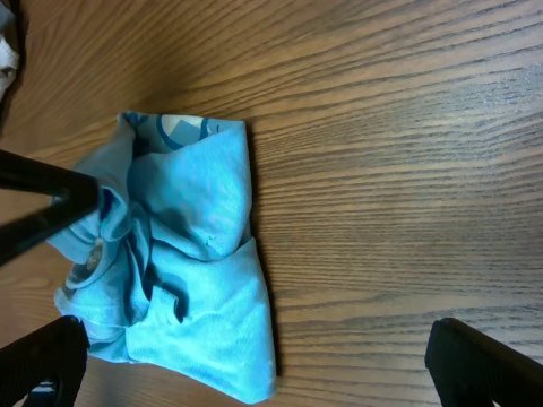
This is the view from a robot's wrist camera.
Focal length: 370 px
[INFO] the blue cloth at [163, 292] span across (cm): 12.9
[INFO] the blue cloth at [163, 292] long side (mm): 209
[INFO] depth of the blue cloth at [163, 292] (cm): 27.4
